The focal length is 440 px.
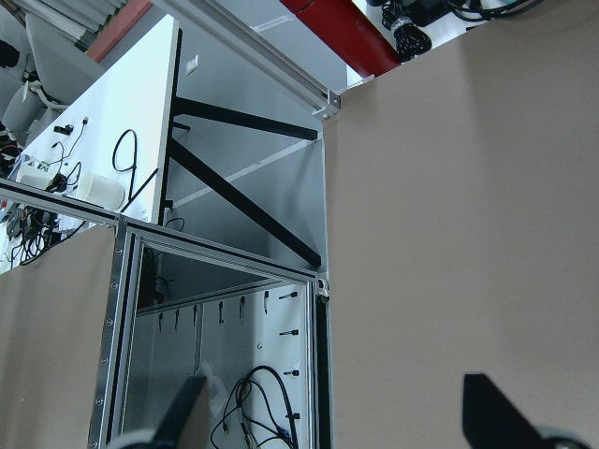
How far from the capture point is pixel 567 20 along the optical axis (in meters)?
0.51

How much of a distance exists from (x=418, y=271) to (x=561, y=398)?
0.666ft

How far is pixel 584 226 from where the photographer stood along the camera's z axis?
17.82 inches

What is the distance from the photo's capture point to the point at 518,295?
1.567ft

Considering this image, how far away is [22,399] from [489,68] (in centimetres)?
111.4

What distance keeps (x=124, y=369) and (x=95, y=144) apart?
2.535 ft

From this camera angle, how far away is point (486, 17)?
56.5 centimetres

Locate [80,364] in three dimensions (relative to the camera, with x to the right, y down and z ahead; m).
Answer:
(-0.426, 0.267, 0.846)

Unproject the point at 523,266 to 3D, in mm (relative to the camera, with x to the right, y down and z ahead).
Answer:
(248, 43, 482)

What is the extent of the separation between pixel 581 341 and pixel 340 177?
0.38 meters

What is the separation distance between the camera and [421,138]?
1.972 ft

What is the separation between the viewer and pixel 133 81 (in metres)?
1.28

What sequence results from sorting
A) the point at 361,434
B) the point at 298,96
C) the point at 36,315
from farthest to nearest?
the point at 36,315 → the point at 298,96 → the point at 361,434

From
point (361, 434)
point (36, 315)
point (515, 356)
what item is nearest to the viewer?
point (515, 356)

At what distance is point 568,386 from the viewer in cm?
42.3

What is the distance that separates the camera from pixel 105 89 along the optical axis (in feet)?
4.71

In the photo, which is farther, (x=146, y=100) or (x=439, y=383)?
(x=146, y=100)

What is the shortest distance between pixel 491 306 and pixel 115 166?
101.1cm

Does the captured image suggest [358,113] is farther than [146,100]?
No

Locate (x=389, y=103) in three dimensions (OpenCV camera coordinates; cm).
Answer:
(13.5, -18.7, 65.7)

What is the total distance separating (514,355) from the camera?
46.4 centimetres

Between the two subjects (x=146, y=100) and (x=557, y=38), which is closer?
(x=557, y=38)

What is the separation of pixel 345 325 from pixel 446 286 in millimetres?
153
